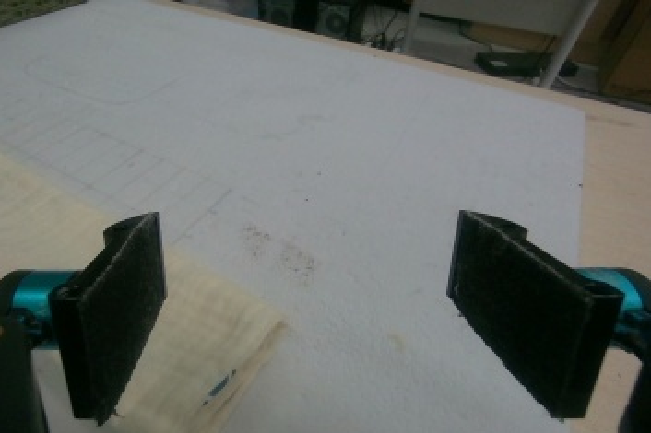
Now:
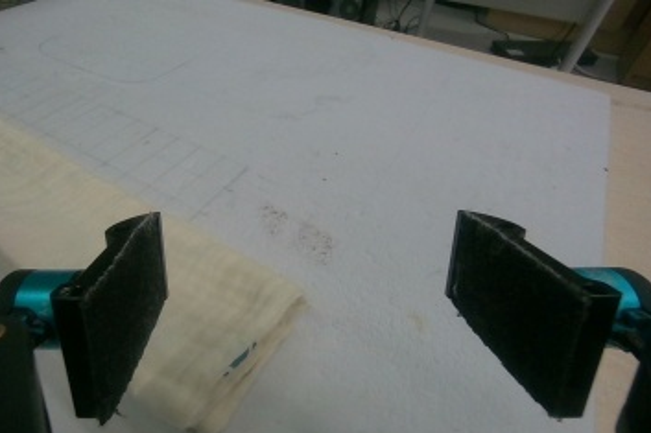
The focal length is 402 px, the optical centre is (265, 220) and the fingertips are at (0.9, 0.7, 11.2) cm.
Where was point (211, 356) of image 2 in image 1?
[191, 384]
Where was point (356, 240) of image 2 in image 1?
[338, 260]
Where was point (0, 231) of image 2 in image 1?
out of view
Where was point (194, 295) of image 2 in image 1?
[175, 321]
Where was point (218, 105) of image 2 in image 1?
[203, 126]
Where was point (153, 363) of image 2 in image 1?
[135, 392]
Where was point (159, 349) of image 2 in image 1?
[140, 377]
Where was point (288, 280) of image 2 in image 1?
[269, 304]
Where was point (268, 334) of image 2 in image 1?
[248, 360]
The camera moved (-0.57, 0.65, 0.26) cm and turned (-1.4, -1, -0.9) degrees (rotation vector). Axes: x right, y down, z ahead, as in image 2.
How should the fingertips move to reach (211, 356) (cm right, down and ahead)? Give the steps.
Match in image 1: (191, 384)
Lens distortion: small
Corrected for the turn = (191, 384) rotated by (1.4, 1, 0.9) degrees = (196, 371)
Shift in x = 196 - 211 = -15 px
Pixels from centre = 196 - 265 = -69 px
Depth = (focal length * move right - pixels from centre * move ahead) / shift = (402 * (-0.57) - (-69) * 0.26) / (-15) = (-229.14 - (-17.94)) / (-15) = -211.2 / (-15) = 14.1 cm
Right of the camera = (x - centre x) * depth / focal length = (211 - 265) * 14.1 / 402 = -1.9 cm
Down from the camera = (y - centre y) * depth / focal length = (356 - 220) * 14.1 / 402 = 4.8 cm
From the fingertips = (right, down, depth) - fingertips = (-1.9, 4.8, 14.1) - (0.9, 0.7, 11.2) = (-2.8, 4.1, 2.9) cm
Between the fingers? no
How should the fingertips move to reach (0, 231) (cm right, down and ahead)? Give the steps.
Match in image 1: out of view, so can't triangulate
Depth by eye ~ 19.7 cm
Right of the camera = (x - centre x) * depth / focal length = (0 - 265) * 19.7 / 402 = -13.0 cm
Down from the camera = (y - centre y) * depth / focal length = (231 - 220) * 19.7 / 402 = 0.5 cm
From the fingertips = (right, down, depth) - fingertips = (-13.0, 0.5, 19.7) - (0.9, 0.7, 11.2) = (-13.9, -0.2, 8.5) cm
Between the fingers? no
